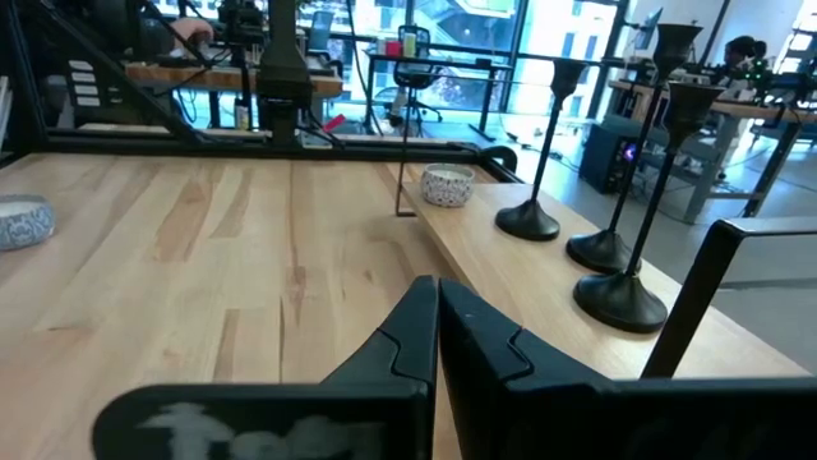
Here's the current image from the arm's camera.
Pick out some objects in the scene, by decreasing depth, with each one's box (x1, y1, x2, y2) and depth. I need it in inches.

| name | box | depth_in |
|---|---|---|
| black standing desk | [364, 52, 512, 142] | 157.0 |
| black computer tower | [580, 124, 636, 194] | 133.2 |
| speckled ceramic bowl | [421, 164, 475, 207] | 18.2 |
| black candlestick holder | [495, 59, 586, 241] | 16.8 |
| black candlestick holder | [567, 24, 702, 273] | 14.8 |
| black candlestick holder | [573, 83, 724, 334] | 12.2 |

